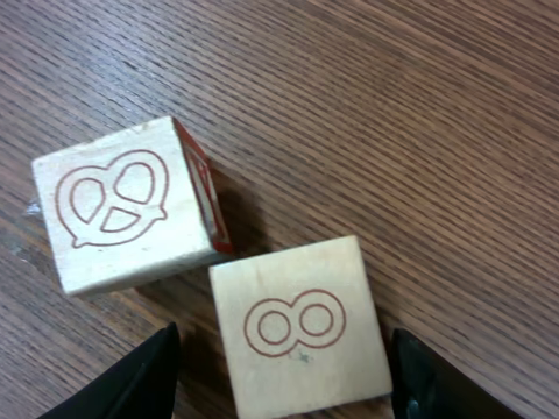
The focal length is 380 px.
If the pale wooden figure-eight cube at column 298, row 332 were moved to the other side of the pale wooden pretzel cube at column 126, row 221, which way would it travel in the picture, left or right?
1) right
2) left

2

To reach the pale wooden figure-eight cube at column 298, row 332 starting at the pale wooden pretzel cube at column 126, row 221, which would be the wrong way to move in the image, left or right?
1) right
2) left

2

